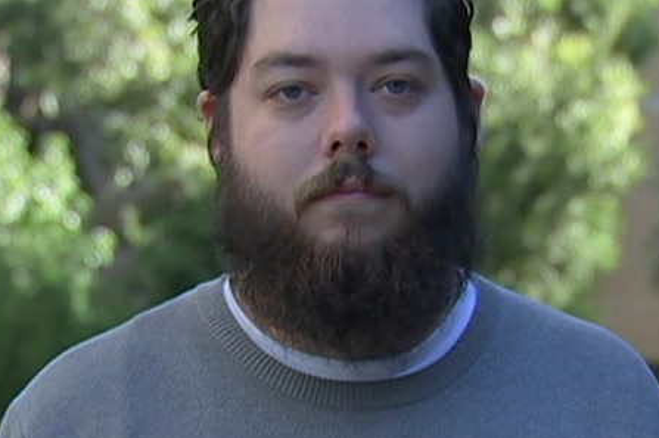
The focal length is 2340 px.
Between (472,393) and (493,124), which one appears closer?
(472,393)

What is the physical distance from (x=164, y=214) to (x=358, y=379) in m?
22.1

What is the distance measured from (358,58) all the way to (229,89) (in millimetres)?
196

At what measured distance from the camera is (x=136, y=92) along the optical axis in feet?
79.0

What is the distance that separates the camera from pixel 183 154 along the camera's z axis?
945 inches

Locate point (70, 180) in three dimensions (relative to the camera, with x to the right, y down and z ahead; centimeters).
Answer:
(-240, -35, 2167)

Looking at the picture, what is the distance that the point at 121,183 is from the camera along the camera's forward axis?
24.8 metres

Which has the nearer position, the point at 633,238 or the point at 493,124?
the point at 493,124

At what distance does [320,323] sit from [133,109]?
21.9m

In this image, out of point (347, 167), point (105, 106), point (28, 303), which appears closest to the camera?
point (347, 167)

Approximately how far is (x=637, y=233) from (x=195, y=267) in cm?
2343

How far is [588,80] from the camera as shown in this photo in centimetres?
2742

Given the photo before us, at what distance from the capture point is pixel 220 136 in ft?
9.23

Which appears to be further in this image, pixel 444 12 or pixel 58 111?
pixel 58 111

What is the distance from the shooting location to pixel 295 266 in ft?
8.80

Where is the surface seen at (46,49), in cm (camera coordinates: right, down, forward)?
(-291, -174, 2414)

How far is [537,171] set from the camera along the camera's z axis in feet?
88.5

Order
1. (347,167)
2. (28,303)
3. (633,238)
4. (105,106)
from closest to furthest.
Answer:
1. (347,167)
2. (28,303)
3. (105,106)
4. (633,238)

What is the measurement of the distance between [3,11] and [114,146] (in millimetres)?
1846

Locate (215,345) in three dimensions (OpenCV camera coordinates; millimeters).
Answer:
(-135, 151, 2783)

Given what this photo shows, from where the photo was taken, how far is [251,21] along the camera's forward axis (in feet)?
9.03

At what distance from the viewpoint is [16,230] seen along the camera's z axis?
67.3ft

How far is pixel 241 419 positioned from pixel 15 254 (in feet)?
56.9
